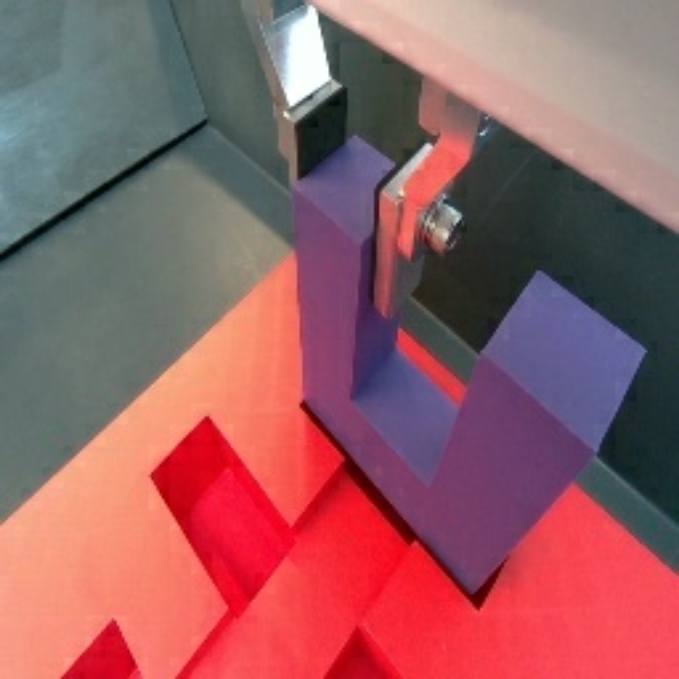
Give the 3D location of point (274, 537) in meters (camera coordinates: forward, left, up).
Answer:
(0.220, 0.031, -0.079)

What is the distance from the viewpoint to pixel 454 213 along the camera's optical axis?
112 mm

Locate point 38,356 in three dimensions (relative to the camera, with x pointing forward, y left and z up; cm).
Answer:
(29.0, 20.8, -0.9)

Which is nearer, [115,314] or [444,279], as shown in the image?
[444,279]

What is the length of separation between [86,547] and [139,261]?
200 millimetres

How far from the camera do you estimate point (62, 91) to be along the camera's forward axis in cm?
36.0

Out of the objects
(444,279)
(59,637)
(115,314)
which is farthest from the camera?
(115,314)

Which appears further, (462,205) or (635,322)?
(462,205)

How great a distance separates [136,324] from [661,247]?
320 mm

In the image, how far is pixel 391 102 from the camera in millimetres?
274

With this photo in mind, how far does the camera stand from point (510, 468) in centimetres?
11.9

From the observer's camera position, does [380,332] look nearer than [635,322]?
Yes

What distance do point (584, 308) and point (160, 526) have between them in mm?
173

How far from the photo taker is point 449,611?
16.2cm

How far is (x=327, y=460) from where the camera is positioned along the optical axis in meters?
0.19

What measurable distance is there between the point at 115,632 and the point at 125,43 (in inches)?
15.17

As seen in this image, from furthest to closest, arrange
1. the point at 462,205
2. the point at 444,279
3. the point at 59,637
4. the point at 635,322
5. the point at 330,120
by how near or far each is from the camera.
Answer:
the point at 444,279, the point at 462,205, the point at 635,322, the point at 59,637, the point at 330,120

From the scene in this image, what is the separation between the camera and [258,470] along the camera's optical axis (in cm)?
19.1

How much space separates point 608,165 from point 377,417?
4.94 inches

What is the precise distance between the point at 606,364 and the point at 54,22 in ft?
1.50

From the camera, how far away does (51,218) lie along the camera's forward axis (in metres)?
0.35

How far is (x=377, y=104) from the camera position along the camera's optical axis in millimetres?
283

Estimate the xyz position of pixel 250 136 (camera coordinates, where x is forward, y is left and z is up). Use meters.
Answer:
(0.380, 0.075, 0.140)
